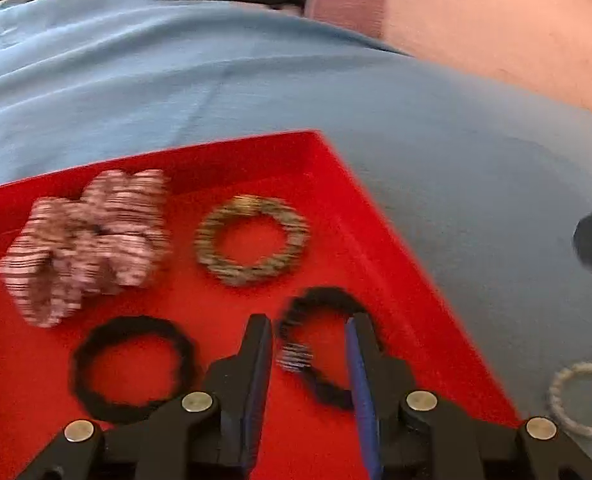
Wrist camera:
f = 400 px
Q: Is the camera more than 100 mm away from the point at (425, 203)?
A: yes
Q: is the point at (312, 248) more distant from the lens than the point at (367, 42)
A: no
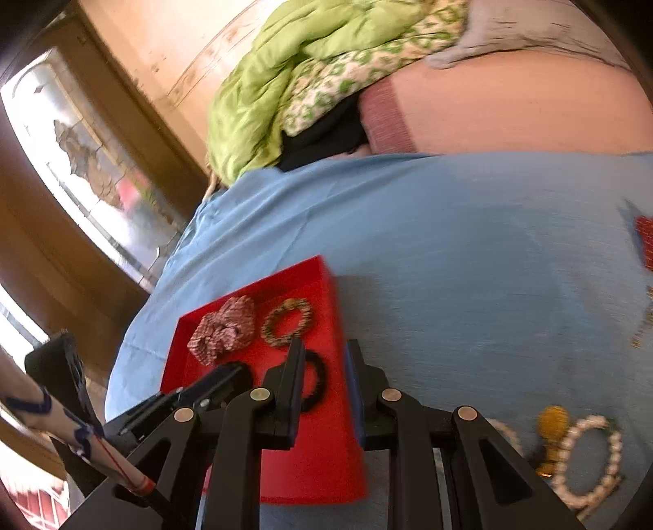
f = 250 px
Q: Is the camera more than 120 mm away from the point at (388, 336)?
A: yes
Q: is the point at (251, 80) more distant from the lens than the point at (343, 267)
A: yes
